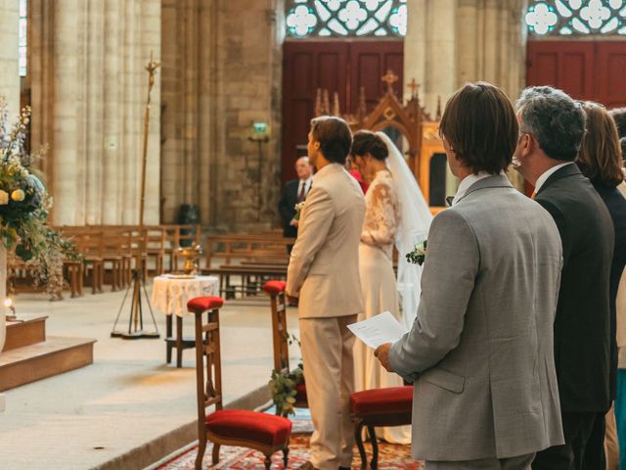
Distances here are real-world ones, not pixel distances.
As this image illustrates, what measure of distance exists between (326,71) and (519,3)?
464cm

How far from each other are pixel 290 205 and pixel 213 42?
11.1 meters

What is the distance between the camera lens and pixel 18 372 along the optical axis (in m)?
8.06

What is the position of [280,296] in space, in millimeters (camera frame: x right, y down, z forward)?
(-191, 356, 6680)

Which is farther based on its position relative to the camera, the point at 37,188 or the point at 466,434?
the point at 37,188

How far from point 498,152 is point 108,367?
6.53 meters

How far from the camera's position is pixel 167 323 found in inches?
380

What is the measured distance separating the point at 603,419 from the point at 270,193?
21.8m

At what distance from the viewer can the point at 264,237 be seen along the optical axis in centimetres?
1781

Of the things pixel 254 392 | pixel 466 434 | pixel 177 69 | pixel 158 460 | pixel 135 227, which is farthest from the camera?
pixel 177 69

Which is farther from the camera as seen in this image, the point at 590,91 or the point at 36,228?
the point at 590,91

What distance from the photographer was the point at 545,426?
299cm

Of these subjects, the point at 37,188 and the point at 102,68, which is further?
the point at 102,68

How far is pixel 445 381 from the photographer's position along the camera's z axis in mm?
2910

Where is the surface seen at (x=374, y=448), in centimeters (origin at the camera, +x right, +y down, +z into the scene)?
(34, 119, 639)

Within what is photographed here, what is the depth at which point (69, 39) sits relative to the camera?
18250 millimetres

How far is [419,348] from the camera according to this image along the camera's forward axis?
2.91m

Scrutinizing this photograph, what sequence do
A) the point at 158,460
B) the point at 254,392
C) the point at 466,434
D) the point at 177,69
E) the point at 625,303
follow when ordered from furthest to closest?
the point at 177,69, the point at 254,392, the point at 158,460, the point at 625,303, the point at 466,434

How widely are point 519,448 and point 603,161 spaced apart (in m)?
1.42

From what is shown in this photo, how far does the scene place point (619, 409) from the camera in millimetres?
5043

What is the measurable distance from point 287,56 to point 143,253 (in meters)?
12.7

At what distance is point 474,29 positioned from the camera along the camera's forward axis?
24031 millimetres

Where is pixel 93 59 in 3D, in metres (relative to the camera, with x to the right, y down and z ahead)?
(-3.62, -2.90, 18.94)
